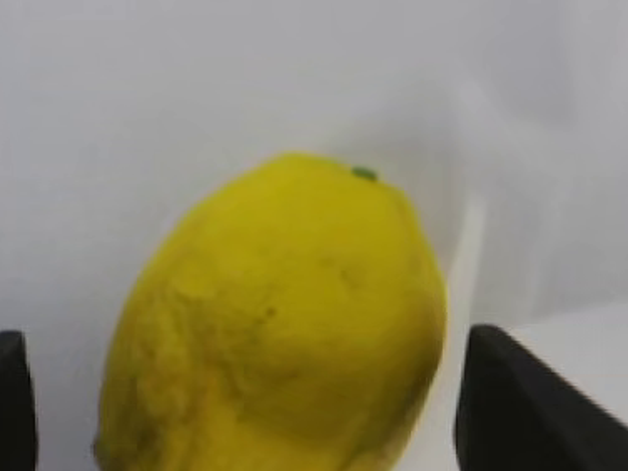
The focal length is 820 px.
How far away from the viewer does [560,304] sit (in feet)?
0.467

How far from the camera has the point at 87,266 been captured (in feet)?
0.521

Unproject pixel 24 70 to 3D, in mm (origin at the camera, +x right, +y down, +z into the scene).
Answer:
(-57, -32, 157)

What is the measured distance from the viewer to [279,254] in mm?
114

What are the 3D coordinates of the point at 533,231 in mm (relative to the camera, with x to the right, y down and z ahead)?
(37, -1, 142)

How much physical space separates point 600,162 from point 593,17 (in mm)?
24

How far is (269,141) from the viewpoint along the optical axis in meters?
0.149

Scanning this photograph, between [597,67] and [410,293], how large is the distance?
0.171ft

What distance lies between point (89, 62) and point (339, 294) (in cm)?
7.5

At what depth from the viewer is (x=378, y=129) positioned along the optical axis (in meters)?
0.145

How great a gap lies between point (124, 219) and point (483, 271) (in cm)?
6.7

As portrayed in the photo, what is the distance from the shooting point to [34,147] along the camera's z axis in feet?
0.520

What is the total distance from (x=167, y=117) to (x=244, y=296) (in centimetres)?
5.4

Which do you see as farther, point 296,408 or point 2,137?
point 2,137

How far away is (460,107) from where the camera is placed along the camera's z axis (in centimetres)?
14.2

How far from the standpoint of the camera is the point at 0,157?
0.526ft

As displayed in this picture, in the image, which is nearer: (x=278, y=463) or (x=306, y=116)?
(x=278, y=463)

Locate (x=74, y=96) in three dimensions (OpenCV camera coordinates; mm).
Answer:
(-47, -27, 156)

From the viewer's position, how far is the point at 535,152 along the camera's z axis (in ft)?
0.461

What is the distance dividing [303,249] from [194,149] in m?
0.046

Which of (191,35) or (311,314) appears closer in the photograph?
(311,314)
